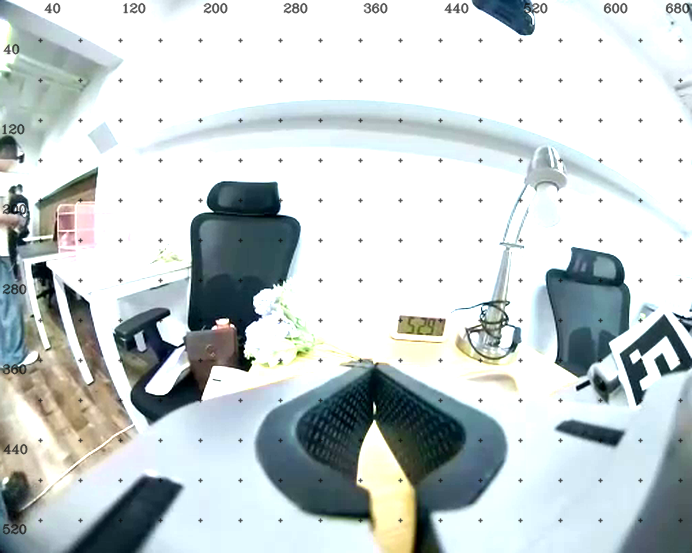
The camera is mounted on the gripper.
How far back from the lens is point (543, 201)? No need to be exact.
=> around 0.18 m
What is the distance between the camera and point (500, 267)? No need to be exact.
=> around 0.35 m
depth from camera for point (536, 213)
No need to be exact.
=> around 0.19 m
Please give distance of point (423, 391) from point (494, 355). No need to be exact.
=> around 0.37 m
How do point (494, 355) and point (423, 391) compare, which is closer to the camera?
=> point (423, 391)
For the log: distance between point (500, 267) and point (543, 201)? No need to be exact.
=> around 0.20 m
